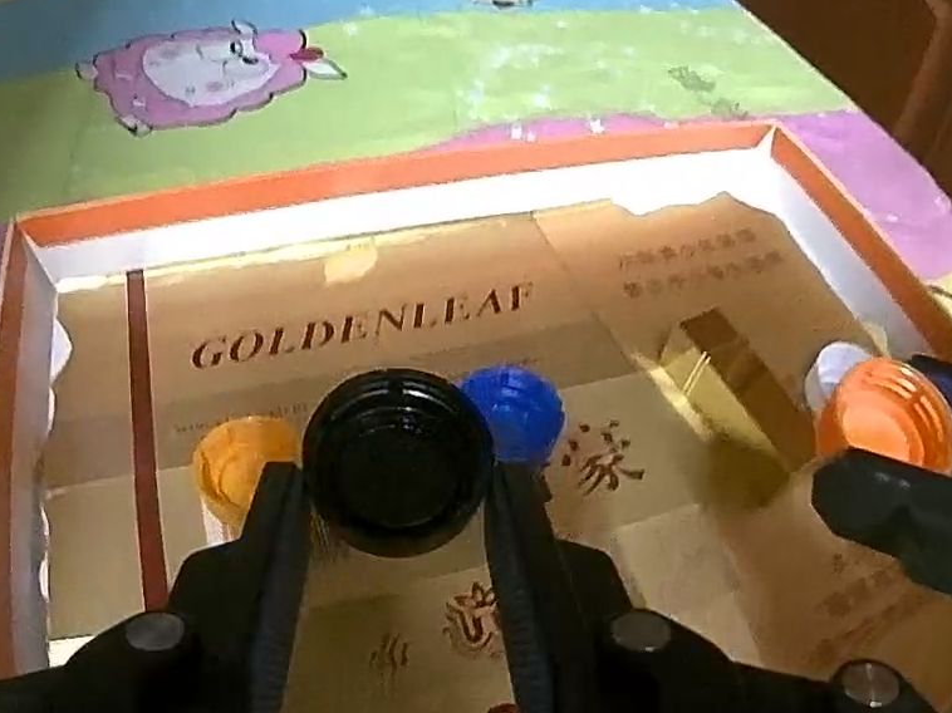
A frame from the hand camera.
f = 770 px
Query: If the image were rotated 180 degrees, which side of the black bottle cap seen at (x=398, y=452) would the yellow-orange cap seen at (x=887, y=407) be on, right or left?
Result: left
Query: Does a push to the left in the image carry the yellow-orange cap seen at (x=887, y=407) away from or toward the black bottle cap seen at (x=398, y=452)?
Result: toward
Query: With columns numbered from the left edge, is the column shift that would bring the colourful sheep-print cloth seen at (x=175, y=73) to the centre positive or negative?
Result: positive
